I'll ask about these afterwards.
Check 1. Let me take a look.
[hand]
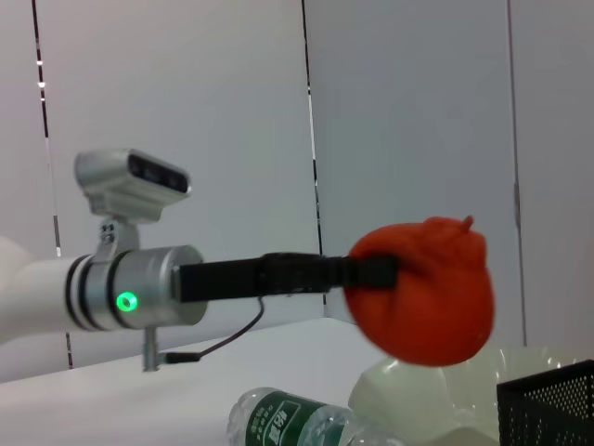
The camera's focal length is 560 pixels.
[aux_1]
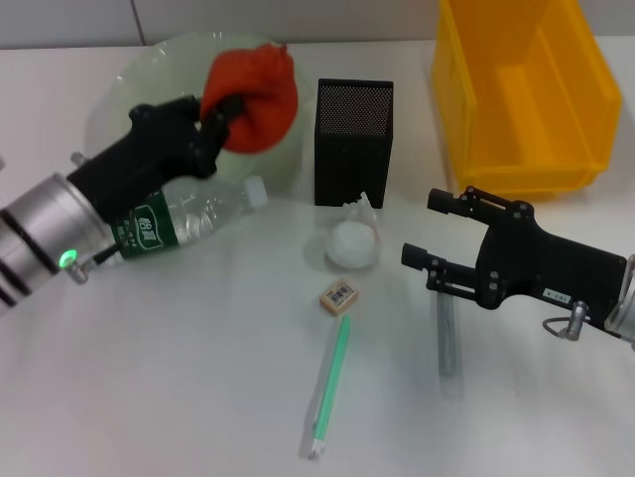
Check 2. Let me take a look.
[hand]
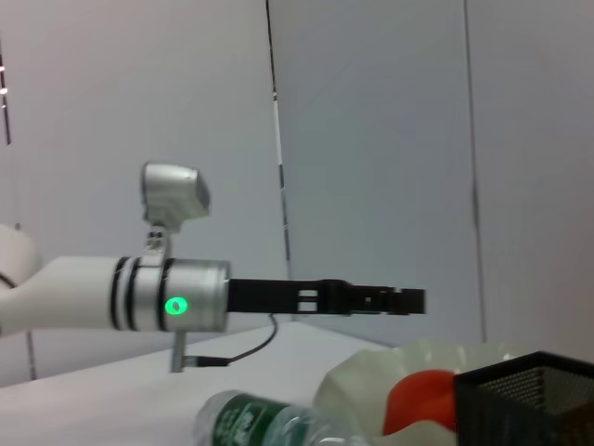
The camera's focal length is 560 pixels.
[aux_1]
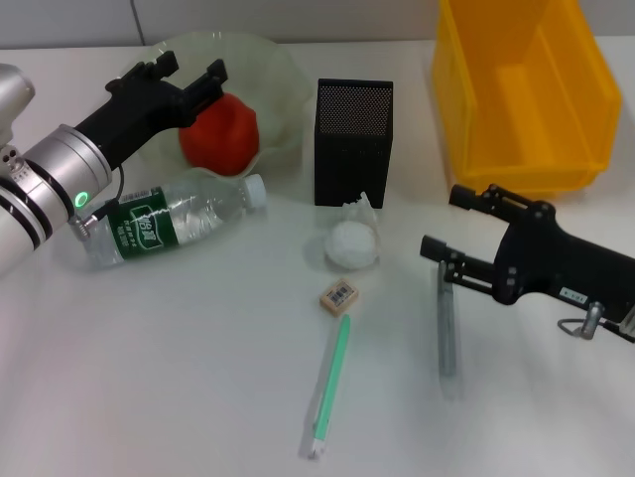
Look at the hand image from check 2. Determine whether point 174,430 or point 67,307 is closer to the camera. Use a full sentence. Between point 174,430 and point 67,307, the lens is nearest to point 67,307.
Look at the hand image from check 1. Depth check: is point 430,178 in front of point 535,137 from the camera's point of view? Nope.
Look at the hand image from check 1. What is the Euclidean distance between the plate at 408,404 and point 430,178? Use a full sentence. Going straight from the plate at 408,404 to point 430,178 covers 30.5 cm.
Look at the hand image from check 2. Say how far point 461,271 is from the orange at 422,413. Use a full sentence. The vector from point 461,271 to the orange at 422,413 has a length of 26.7 cm.
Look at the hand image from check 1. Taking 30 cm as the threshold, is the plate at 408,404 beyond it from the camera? Yep.
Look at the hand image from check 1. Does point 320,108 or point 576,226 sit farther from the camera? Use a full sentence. Comparing how far point 320,108 and point 576,226 are from the camera, the farther is point 320,108.
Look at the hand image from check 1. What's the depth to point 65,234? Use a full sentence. The camera sees point 65,234 at a depth of 78.2 cm.
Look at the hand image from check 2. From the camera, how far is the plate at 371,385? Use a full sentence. From where the picture was taken, the plate at 371,385 is about 53.0 cm away.
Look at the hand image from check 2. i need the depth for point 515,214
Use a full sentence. The z-distance from the camera to point 515,214 is 58.3 cm.
